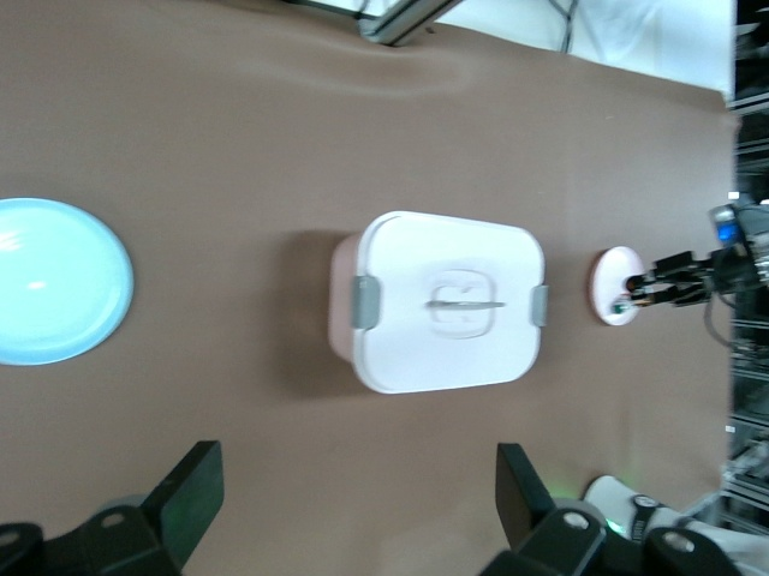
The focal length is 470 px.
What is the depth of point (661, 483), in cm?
125.4
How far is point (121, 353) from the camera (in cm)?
57.8
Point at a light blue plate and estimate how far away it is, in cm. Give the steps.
Pixel: (65, 267)
Edge pixels: (66, 204), (66, 358)
Apparent size = 358 - 204 = 154 px
Real size ≈ 17.8 cm
Depth = focal length * real size / apparent size = 470 * 17.8 / 154 = 54.3 cm
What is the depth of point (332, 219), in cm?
71.5
